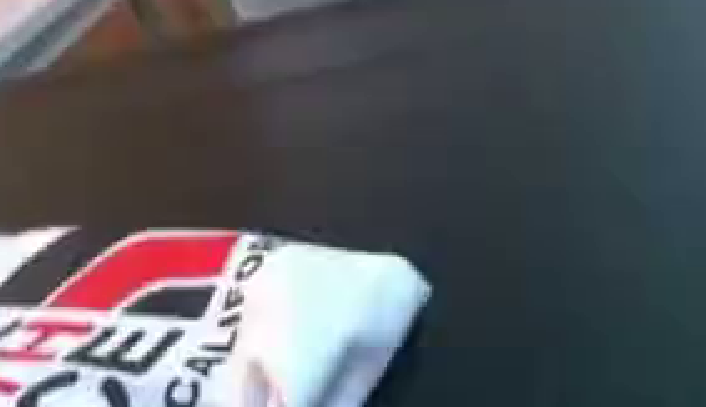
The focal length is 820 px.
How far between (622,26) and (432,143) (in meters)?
0.119

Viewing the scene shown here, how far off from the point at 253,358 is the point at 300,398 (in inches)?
1.26

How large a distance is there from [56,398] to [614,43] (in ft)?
0.985

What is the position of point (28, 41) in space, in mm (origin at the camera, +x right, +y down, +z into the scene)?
(-361, -180, 880)

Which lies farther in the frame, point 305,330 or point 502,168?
point 502,168

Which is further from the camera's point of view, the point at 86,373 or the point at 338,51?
the point at 338,51

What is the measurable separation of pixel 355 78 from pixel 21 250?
0.203 meters

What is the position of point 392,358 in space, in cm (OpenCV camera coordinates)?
(1.2, 5.0, 26.4)

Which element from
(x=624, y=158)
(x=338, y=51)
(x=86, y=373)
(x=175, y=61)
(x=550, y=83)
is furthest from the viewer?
(x=175, y=61)

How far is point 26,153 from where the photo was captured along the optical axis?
52.6 cm

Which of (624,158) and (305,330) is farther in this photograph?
(624,158)

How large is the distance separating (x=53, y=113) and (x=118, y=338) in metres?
0.336

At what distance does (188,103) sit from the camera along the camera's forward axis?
51.4cm

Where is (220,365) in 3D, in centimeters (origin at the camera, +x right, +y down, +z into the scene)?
(-4.3, 5.3, 25.9)

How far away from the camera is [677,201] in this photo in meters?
0.295

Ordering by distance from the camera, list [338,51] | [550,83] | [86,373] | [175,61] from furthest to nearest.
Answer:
[175,61]
[338,51]
[550,83]
[86,373]

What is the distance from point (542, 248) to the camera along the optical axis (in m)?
0.292

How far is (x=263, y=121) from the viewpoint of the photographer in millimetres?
455

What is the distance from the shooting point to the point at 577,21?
44.2 cm

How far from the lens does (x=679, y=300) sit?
25.3cm

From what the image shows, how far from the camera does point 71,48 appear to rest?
1077 mm

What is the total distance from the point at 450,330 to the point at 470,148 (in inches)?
4.67

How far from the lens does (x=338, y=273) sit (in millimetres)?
277
